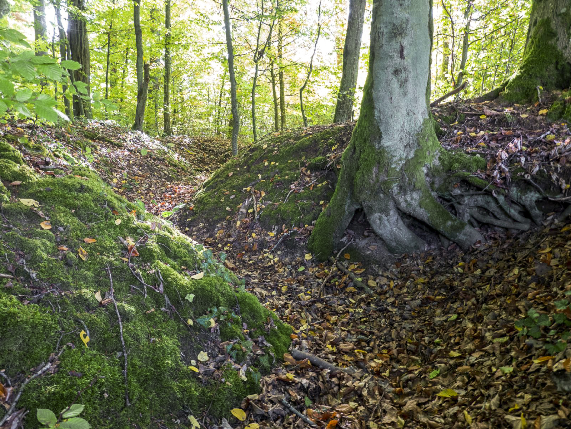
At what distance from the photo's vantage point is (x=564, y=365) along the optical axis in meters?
2.20

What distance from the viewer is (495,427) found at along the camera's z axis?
2196mm

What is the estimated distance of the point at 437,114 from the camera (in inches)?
239

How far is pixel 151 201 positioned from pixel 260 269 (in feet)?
13.9

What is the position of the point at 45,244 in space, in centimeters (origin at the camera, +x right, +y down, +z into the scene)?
(-200, 25, 286)

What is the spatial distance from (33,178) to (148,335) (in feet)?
6.70

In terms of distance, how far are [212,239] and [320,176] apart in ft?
7.86

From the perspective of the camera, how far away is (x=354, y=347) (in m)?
3.76

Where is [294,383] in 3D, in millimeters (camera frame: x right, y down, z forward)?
(81, 1530, 3099)

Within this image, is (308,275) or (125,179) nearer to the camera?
(308,275)

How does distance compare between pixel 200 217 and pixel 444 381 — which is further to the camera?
pixel 200 217

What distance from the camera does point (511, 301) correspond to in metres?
3.28

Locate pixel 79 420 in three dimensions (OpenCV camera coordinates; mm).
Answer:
(-1103, 1103, 1836)

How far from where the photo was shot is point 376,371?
338cm

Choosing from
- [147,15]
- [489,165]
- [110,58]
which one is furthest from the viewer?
[110,58]

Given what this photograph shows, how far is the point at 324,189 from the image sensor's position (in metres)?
6.29

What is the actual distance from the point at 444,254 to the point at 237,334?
305 cm

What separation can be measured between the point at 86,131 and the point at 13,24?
6.49 m

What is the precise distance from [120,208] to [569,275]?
4.49m

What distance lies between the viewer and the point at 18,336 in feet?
7.27

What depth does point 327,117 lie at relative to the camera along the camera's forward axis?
62.2 ft

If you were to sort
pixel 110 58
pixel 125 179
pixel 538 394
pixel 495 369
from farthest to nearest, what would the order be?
pixel 110 58 → pixel 125 179 → pixel 495 369 → pixel 538 394

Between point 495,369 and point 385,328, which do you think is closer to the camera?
point 495,369
